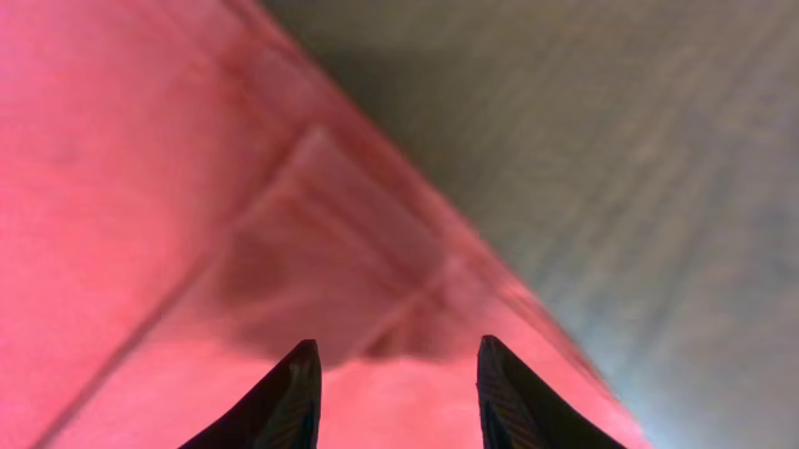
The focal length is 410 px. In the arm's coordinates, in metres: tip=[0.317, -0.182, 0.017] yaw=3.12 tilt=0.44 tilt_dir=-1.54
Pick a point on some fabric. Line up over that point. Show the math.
Fabric: pixel (226, 228)
Where the gripper would land: (397, 339)
Error right in the picture ≈ -0.052 m
Error up in the picture ≈ 0.033 m
Picture right, in the arm's axes = (cos(yaw), sin(yaw)) = (cos(3.12), sin(3.12)) = (-1.000, 0.022)
Picture up, in the arm's axes = (-sin(yaw), cos(yaw)) = (-0.022, -1.000)
Move = error right × picture right + error up × picture up = -0.052 × (-1.000, 0.022) + 0.033 × (-0.022, -1.000) = (0.051, -0.034) m
New position = tip + move = (0.317, -0.182) + (0.051, -0.034) = (0.368, -0.216) m
Distance to move = √(0.051² + (-0.034)²) = 0.061 m
Lined up before moving (within 0.02 m)? 0.061 ≥ 0.02, so no
